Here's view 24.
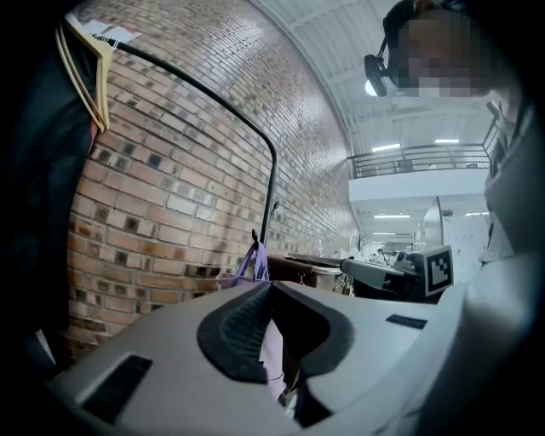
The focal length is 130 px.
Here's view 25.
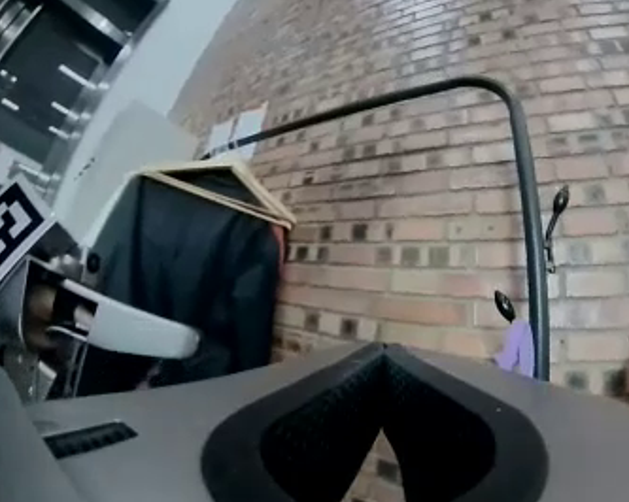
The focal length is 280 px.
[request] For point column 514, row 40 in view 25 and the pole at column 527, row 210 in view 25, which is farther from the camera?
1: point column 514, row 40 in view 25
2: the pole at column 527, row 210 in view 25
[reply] 1
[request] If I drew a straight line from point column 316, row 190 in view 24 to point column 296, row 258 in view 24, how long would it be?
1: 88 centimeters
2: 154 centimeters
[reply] 1
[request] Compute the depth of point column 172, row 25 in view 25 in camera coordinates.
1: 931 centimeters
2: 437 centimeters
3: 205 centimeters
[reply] 3
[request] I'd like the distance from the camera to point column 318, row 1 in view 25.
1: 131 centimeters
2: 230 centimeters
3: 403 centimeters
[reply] 1
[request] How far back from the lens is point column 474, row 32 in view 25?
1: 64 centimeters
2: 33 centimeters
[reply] 1
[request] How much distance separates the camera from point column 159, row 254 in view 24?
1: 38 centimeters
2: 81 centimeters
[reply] 1
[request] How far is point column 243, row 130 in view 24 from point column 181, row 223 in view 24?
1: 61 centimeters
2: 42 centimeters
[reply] 1
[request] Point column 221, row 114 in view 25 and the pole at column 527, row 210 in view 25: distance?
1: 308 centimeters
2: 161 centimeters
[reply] 2
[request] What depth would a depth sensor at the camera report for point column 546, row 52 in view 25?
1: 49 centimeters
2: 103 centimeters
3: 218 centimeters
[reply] 1
